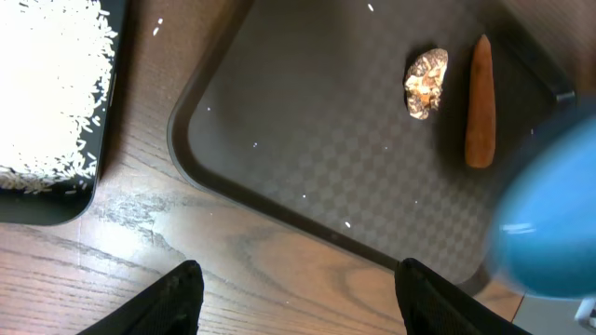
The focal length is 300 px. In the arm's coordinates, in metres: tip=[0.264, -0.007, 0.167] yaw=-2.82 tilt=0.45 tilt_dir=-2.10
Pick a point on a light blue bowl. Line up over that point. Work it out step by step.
Light blue bowl: at (526, 242)
Going straight down, the gripper lands at: (228, 174)
Gap right in the picture ~ 0.250 m
Gap up in the picture ~ -0.058 m
Picture right, in the arm's axes = (cos(yaw), sin(yaw)) = (cos(-2.82), sin(-2.82)) = (-0.949, -0.316)
Picture up, in the arm's axes = (-sin(yaw), cos(yaw)) = (0.316, -0.949)
Move = gap right * picture right + gap up * picture up = 0.250 * (-0.949, -0.316) + (-0.058) * (0.316, -0.949) = (-0.256, -0.024) m
New position = tip + move = (0.264, -0.007) + (-0.256, -0.024) = (0.008, -0.031) m
Length of the move = sqrt((-0.256)**2 + (-0.024)**2) = 0.257 m
Already lined up (within 0.02 m)? 0.257 >= 0.02, so no
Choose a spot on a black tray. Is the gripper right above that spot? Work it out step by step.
Black tray: at (48, 208)
Going straight down, the gripper lands at: (228, 174)
Gap right in the picture ~ -0.123 m
Gap up in the picture ~ -0.014 m
Picture right, in the arm's axes = (cos(yaw), sin(yaw)) = (cos(-2.82), sin(-2.82)) = (-0.949, -0.316)
Picture up, in the arm's axes = (-sin(yaw), cos(yaw)) = (0.316, -0.949)
Move = gap right * picture right + gap up * picture up = -0.123 * (-0.949, -0.316) + (-0.014) * (0.316, -0.949) = (0.112, 0.052) m
New position = tip + move = (0.264, -0.007) + (0.112, 0.052) = (0.376, 0.045) m
Length of the move = sqrt(0.112**2 + 0.052**2) = 0.123 m
Lined up (within 0.02 m)? 0.123 >= 0.02, so no
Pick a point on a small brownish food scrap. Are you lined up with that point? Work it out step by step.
Small brownish food scrap: at (425, 75)
Going straight down, the gripper lands at: (228, 174)
Gap right in the picture ~ 0.177 m
Gap up in the picture ~ 0.090 m
Picture right, in the arm's axes = (cos(yaw), sin(yaw)) = (cos(-2.82), sin(-2.82)) = (-0.949, -0.316)
Picture up, in the arm's axes = (-sin(yaw), cos(yaw)) = (0.316, -0.949)
Move = gap right * picture right + gap up * picture up = 0.177 * (-0.949, -0.316) + 0.090 * (0.316, -0.949) = (-0.140, -0.141) m
New position = tip + move = (0.264, -0.007) + (-0.140, -0.141) = (0.124, -0.148) m
Length of the move = sqrt((-0.140)**2 + (-0.141)**2) = 0.199 m
Lined up (within 0.02 m)? 0.199 >= 0.02, so no
